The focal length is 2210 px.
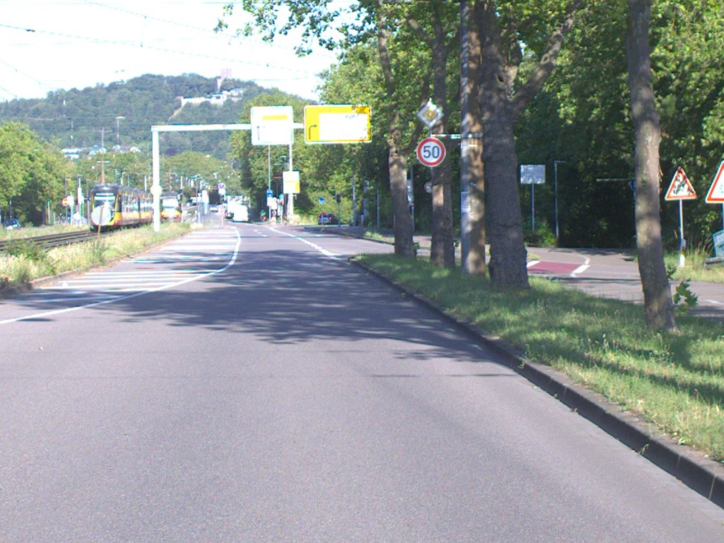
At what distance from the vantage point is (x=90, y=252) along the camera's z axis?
55617 millimetres

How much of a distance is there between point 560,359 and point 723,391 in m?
4.56

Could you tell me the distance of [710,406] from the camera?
15.2 m

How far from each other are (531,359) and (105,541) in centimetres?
1199

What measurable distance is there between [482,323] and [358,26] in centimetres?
3572

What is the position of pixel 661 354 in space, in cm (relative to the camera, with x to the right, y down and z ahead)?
(277, 76, 2051)

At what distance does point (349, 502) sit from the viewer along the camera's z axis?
1185cm

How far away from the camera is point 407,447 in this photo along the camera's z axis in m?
14.6

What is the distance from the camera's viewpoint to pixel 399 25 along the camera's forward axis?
59319 mm

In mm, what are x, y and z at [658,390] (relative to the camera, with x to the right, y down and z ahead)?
(2182, 869, 16318)

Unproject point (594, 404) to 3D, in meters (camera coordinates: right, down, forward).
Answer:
(1.81, 1.03, 17.24)

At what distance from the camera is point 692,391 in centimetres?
1629

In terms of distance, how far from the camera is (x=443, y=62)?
59.2 metres

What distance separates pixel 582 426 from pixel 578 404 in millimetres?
1847

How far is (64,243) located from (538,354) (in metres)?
27.3

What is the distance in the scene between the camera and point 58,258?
47.3 m

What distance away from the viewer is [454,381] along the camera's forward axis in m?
20.1
